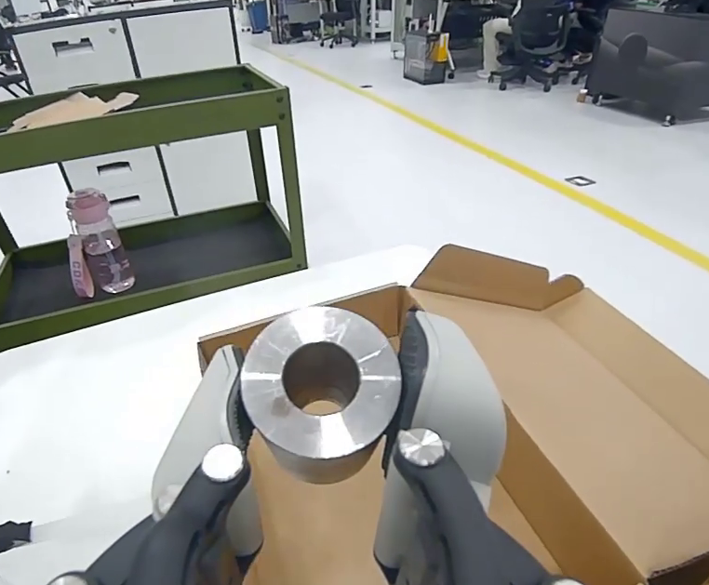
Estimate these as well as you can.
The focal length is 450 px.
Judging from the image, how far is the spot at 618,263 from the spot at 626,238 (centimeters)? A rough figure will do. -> Around 25 cm.
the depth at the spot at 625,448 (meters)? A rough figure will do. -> That's 0.32 m.
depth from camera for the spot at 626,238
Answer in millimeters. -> I'd say 1956 mm.
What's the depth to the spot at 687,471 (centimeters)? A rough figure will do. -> I'd estimate 34 cm.
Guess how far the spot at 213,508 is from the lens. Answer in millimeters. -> Depth: 75 mm.
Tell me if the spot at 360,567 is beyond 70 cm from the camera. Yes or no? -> No.
